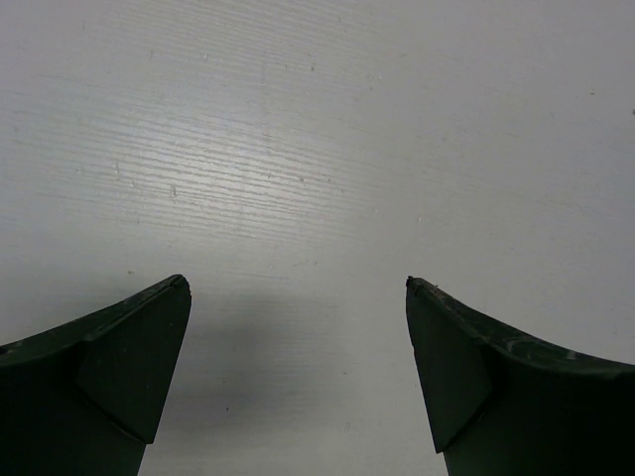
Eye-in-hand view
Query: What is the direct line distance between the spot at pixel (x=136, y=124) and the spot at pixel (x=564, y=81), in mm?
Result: Straight line: 333 mm.
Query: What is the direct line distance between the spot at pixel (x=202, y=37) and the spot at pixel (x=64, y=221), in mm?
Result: Straight line: 132 mm.
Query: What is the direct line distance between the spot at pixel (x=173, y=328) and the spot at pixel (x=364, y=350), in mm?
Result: Straight line: 163 mm.
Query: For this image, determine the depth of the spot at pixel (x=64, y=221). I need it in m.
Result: 0.21 m, roughly.
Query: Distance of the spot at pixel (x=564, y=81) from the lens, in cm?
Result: Around 32 cm.
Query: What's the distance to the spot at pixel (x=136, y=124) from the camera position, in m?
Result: Maybe 0.22 m.
